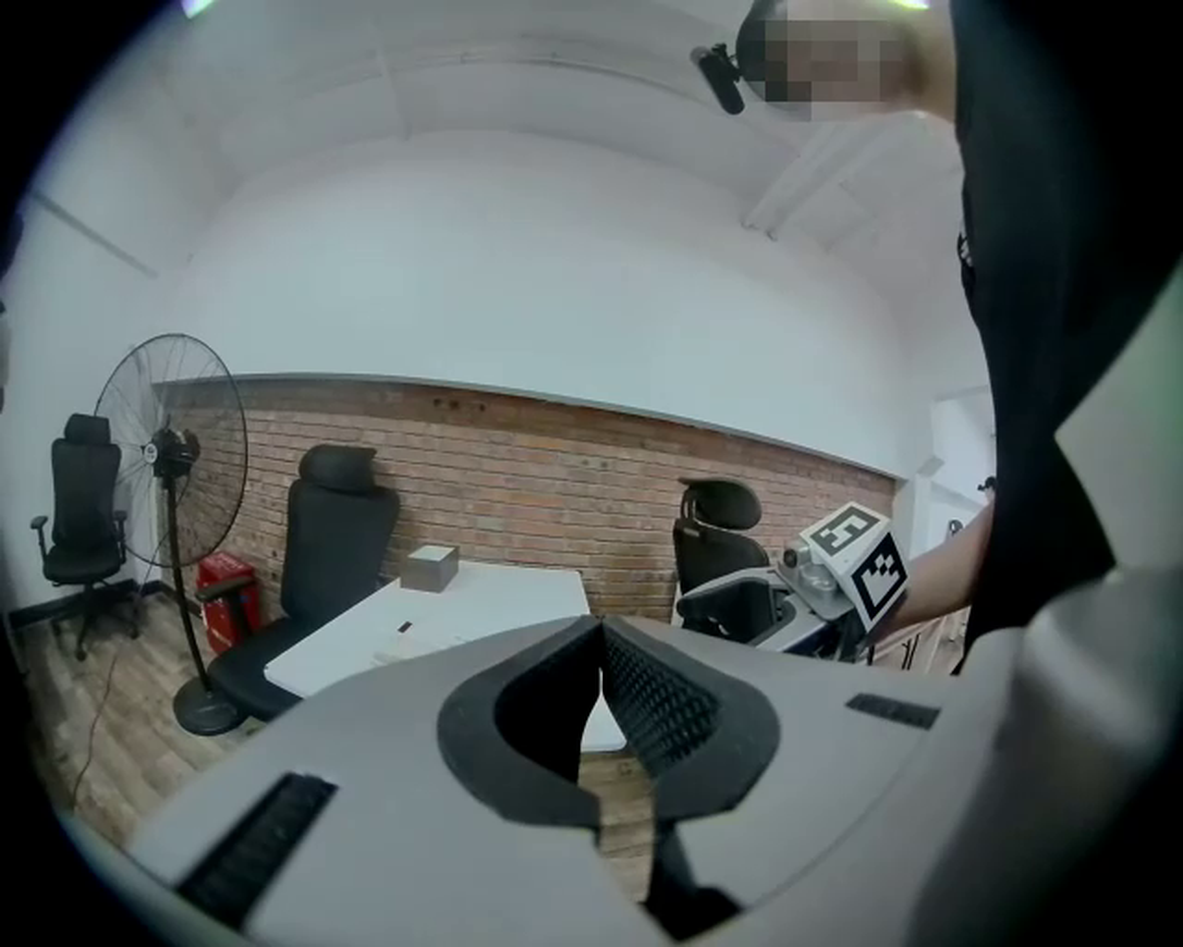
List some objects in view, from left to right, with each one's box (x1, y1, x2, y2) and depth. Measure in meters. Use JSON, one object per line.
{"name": "small gray box", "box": [401, 546, 458, 592], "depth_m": 0.714}
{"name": "black office chair", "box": [673, 477, 769, 594], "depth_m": 0.815}

